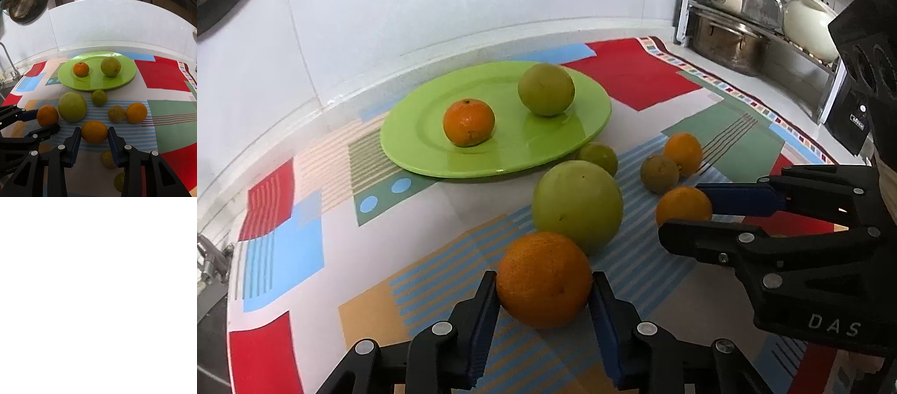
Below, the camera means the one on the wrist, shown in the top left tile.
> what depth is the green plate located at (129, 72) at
Somewhere near 21.6 centimetres.
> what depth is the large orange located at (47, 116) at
Somewhere near 12.6 centimetres.
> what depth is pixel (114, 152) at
Somewhere near 7.7 centimetres.
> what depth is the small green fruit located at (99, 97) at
Somewhere near 16.2 centimetres.
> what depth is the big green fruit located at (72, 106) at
Somewhere near 13.2 centimetres.
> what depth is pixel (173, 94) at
Somewhere near 18.0 centimetres.
